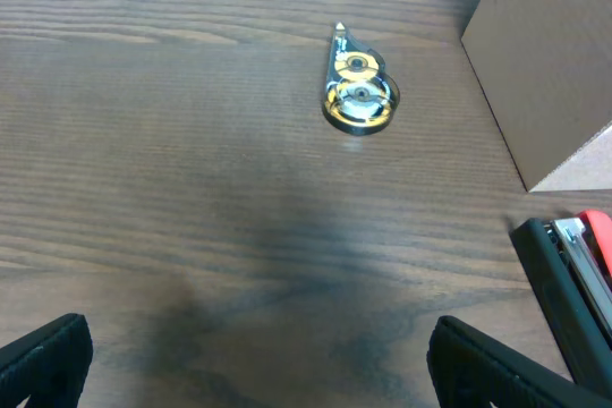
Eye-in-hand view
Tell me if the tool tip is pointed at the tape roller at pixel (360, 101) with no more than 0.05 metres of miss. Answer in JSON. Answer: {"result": false}
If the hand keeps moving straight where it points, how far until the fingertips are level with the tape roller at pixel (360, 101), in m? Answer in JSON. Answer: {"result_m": 0.162}
